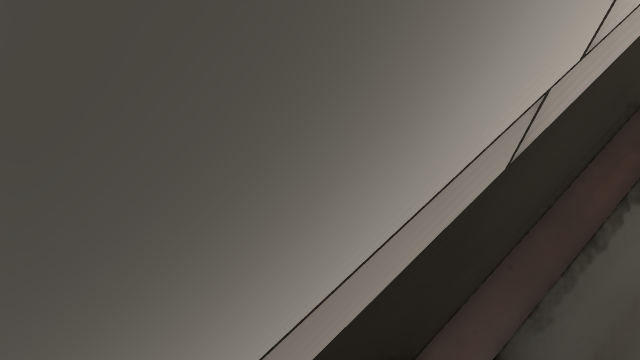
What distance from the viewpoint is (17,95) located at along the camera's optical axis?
6.7 centimetres

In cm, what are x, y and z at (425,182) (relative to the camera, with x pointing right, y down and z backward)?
(5.1, 0.1, -24.7)

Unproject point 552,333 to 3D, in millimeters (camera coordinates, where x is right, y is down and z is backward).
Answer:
(258, 170, -562)

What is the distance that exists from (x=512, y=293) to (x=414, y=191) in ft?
3.548

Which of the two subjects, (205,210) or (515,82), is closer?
(205,210)

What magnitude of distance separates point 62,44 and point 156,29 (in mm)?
14

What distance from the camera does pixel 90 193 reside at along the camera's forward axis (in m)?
0.088

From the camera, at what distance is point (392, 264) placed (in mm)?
310

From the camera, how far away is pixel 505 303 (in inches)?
46.93

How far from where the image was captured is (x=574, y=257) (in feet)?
4.146

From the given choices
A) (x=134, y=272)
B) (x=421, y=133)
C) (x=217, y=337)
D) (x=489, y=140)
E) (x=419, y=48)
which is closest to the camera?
(x=134, y=272)

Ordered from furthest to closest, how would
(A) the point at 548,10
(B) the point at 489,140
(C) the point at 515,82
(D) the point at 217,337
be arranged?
(B) the point at 489,140
(C) the point at 515,82
(A) the point at 548,10
(D) the point at 217,337

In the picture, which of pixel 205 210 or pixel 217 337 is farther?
pixel 217 337

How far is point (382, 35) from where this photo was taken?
0.419 ft

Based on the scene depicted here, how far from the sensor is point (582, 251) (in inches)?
46.51

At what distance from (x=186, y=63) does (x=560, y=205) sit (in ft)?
4.697

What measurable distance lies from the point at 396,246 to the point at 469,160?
64mm

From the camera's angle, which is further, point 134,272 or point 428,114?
point 428,114

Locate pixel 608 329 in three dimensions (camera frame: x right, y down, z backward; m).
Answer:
(0.189, 0.098, -0.332)

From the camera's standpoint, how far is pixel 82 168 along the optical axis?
0.083 metres

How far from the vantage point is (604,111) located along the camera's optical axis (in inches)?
28.72

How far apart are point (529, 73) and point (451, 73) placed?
0.106m

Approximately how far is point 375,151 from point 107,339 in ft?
0.326
